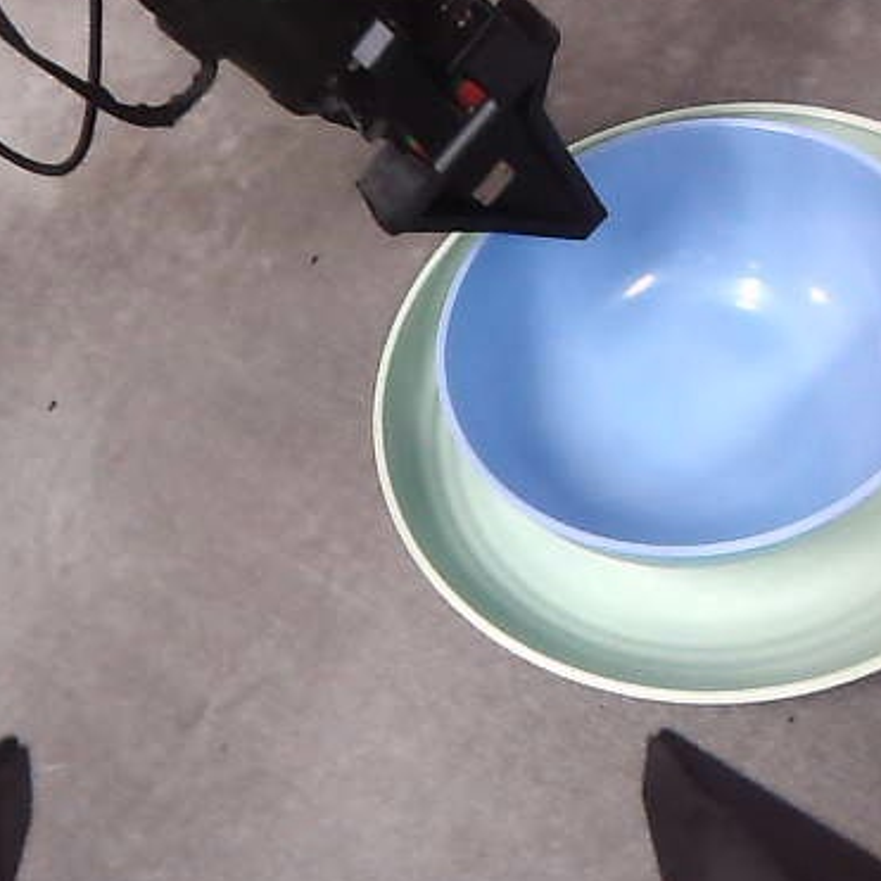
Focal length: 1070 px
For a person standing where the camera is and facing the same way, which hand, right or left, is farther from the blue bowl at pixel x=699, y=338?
left
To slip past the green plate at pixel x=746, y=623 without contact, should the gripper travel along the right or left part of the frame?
left
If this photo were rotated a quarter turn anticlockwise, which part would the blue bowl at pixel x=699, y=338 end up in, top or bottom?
top
